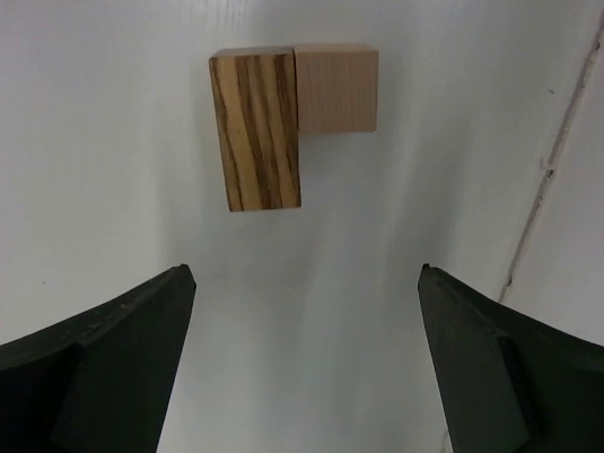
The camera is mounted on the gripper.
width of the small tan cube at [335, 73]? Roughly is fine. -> roughly 3 cm
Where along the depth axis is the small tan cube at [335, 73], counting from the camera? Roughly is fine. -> roughly 16 cm
